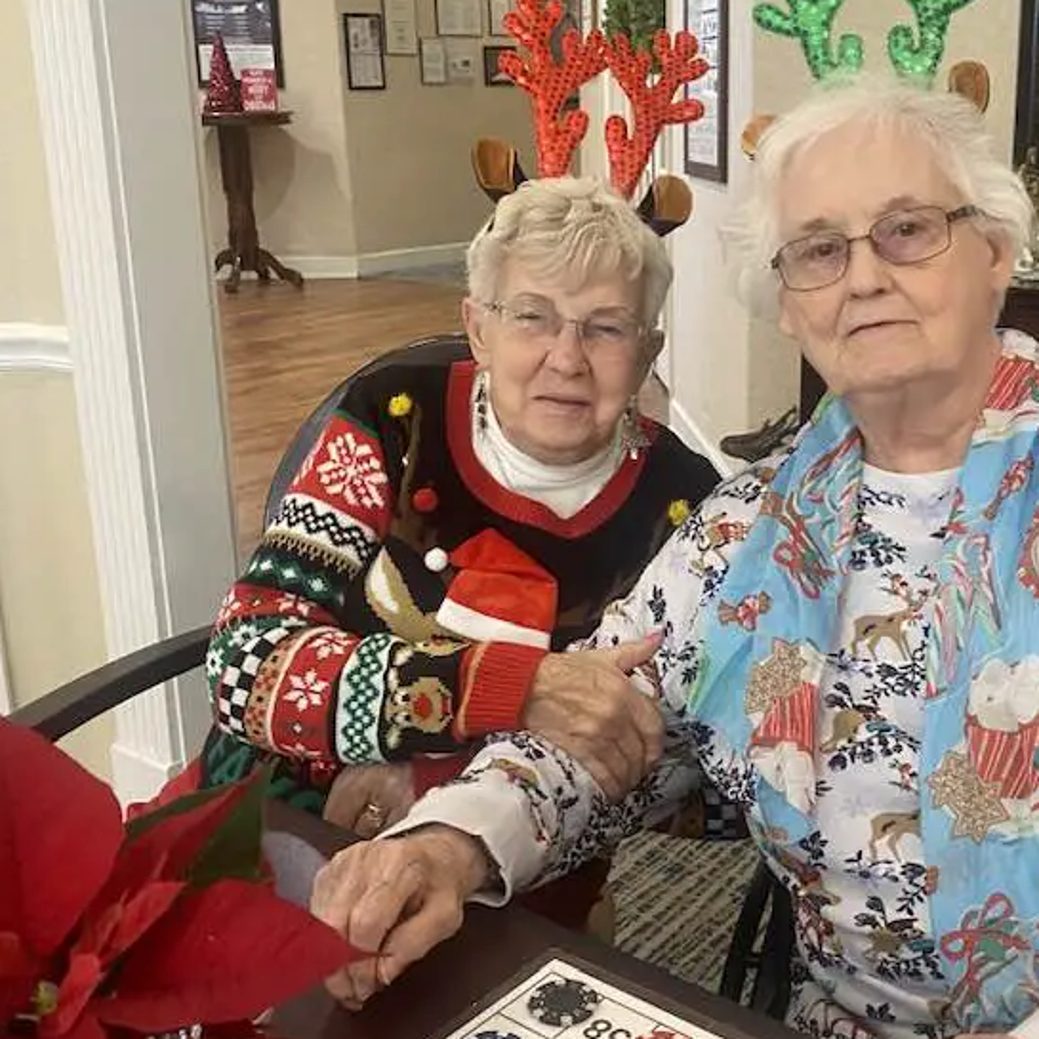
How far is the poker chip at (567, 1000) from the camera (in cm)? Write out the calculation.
Endpoints: (526, 1003), (599, 1003)
True span ≈ 4.9 cm
Span in pixels = 599 - 526 = 73 px
Focal length ≈ 1360 px
Depth = focal length * true span / span in pixels = 1360 * 4.9 / 73 = 91.3 cm
